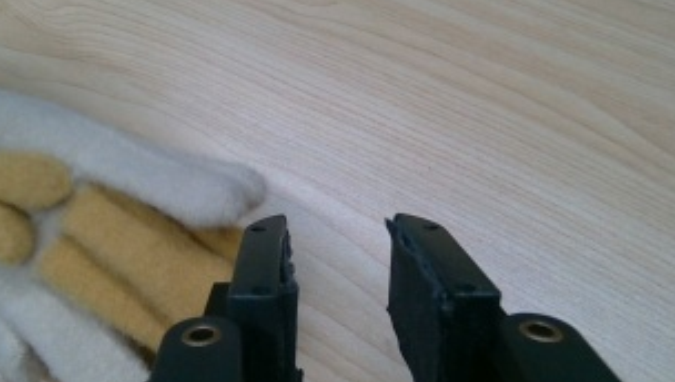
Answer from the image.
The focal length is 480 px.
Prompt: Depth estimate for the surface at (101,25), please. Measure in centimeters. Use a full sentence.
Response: From the viewpoint of this photo, the surface at (101,25) is 25.6 cm away.

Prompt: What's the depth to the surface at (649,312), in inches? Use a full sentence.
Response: The camera sees the surface at (649,312) at a depth of 6.6 in.

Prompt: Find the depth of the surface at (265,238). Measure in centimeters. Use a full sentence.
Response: From where the picture was taken, the surface at (265,238) is about 9.3 cm away.

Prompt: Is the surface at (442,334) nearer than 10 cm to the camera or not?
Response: Yes

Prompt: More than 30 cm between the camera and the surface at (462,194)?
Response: No

